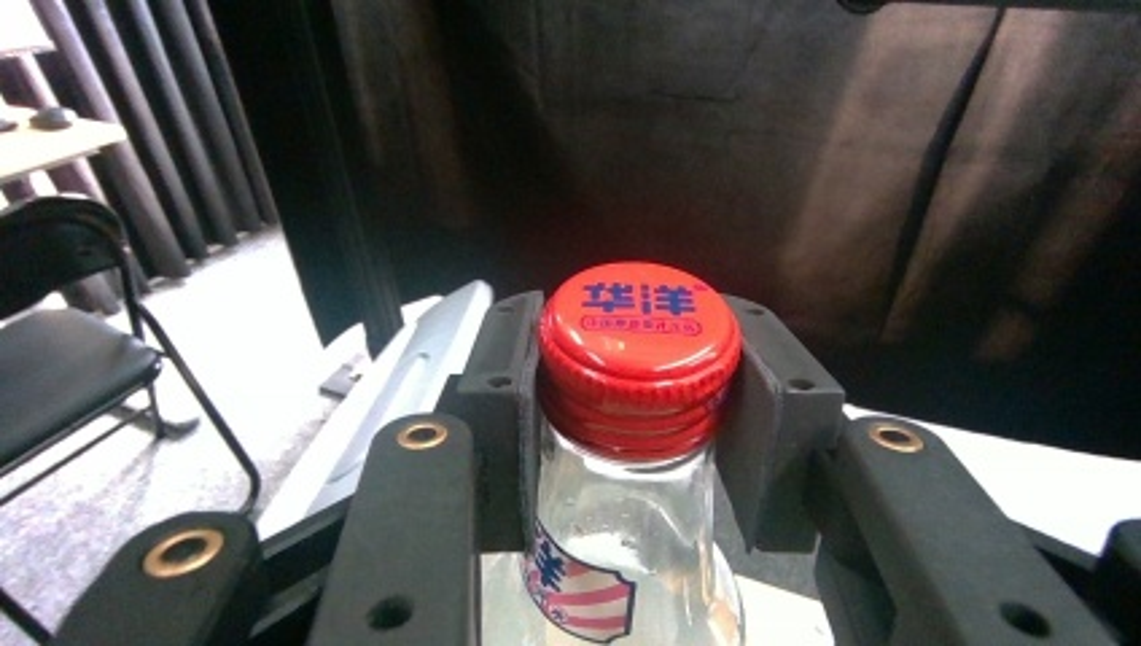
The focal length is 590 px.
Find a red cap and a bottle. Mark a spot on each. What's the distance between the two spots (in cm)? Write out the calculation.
Red cap: at (639, 335), depth ≈ 8.8 cm
Bottle: at (620, 580), depth ≈ 9.4 cm
Offset in the image plane ≈ 4.0 cm
Depth offset = 9.4 − 8.8 = 0.6 cm
Distance = √(offset in the image plane² + depth offset²) = √(4.0² + 0.6²) = 4.0 cm
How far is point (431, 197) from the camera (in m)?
1.42
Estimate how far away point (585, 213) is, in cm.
127.2
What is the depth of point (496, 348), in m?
0.09
